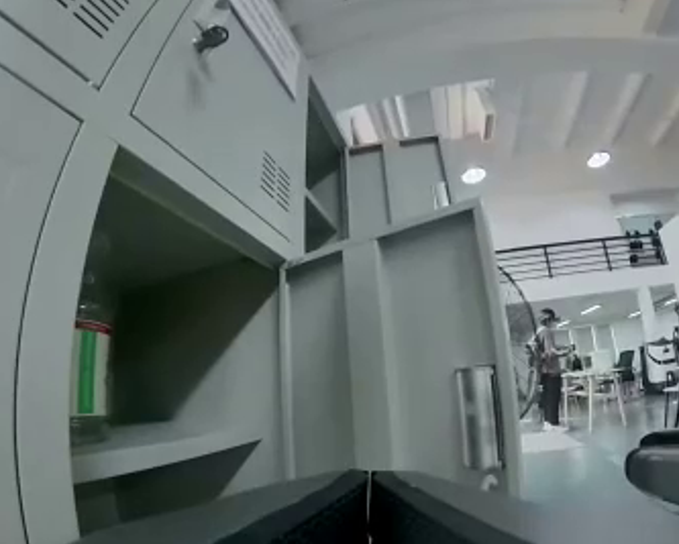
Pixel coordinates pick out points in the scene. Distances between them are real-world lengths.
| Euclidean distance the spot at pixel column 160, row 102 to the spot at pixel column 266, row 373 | 31.8 cm |
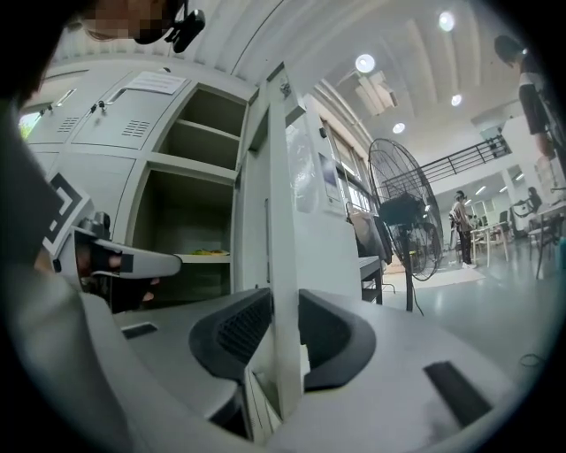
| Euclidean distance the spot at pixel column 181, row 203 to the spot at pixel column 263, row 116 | 56.4 cm |
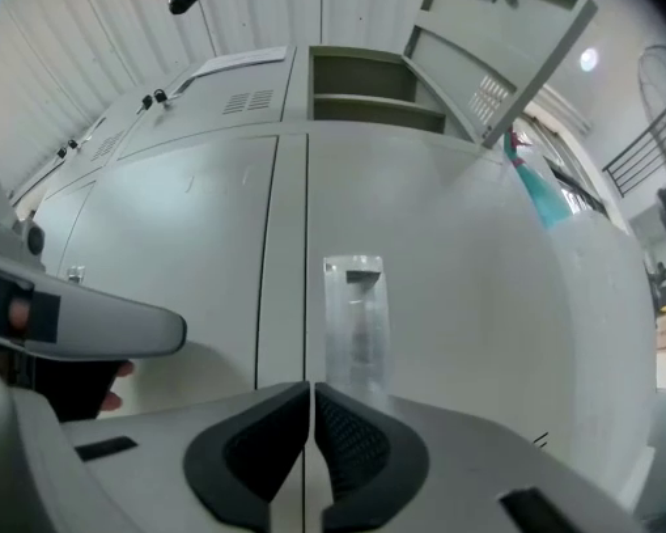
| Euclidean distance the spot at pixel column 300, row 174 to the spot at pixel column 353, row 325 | 13.6 cm |
